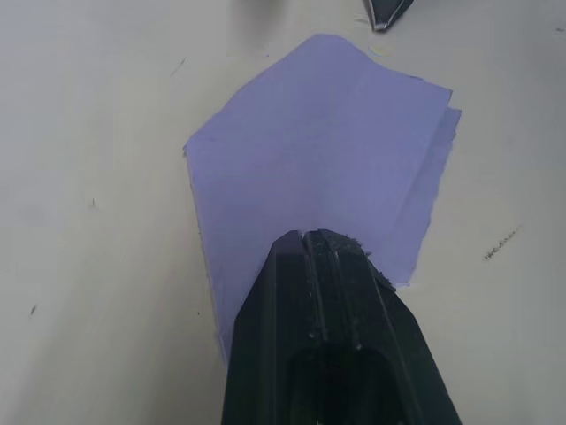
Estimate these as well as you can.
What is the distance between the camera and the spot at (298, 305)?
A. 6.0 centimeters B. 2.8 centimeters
A. 6.0 centimeters
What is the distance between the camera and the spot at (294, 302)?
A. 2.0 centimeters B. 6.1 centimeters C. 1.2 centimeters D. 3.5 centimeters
B. 6.1 centimeters
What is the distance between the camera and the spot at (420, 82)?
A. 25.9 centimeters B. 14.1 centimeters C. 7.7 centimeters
B. 14.1 centimeters
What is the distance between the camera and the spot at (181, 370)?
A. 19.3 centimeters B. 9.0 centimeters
B. 9.0 centimeters
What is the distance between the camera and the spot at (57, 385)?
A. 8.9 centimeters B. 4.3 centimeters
A. 8.9 centimeters
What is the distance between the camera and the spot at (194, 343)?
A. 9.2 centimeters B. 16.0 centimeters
A. 9.2 centimeters
